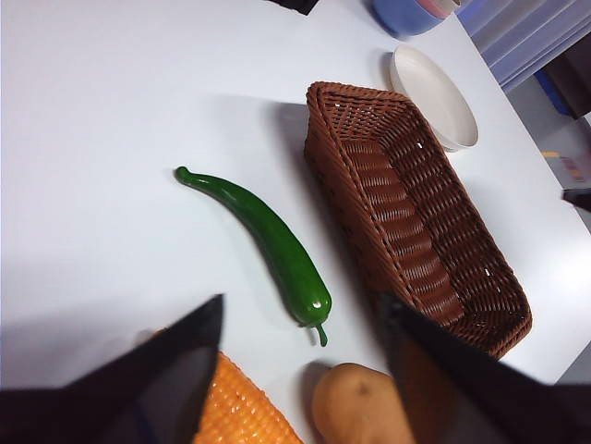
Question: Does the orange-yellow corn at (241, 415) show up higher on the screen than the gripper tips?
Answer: No.

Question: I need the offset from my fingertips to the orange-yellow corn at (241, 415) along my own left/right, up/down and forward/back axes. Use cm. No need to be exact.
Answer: It needs 3 centimetres to the left, 11 centimetres down and 7 centimetres forward.

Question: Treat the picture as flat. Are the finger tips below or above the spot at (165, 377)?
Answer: In the picture, the finger tips are above the spot at (165, 377).

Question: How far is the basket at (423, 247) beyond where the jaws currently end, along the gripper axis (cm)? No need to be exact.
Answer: About 32 centimetres.

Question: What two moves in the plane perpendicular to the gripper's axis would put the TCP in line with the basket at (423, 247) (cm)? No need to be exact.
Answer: To center the basket at (423, 247) on the tool axis, the gripper moves 13 centimetres to the right and 12 centimetres down.

